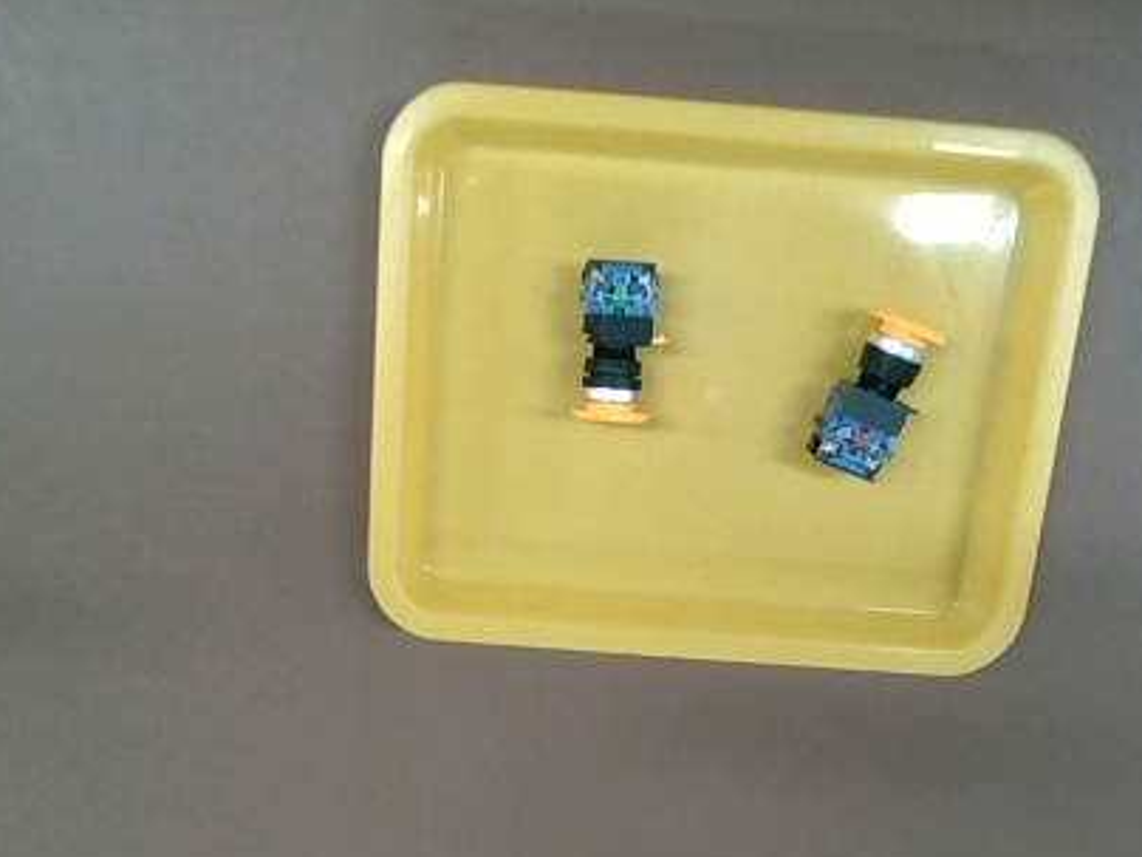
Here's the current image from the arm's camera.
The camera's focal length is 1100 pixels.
Query: Planning a pinch grasp: is the yellow tray located at <679, 535> narrower than the 80 centimeters finger gap?
Result: yes
Query: Tell me how far into the scene the yellow tray located at <679, 535> sits, measured from the camera. (Unit: cm)
Result: around 57 centimeters
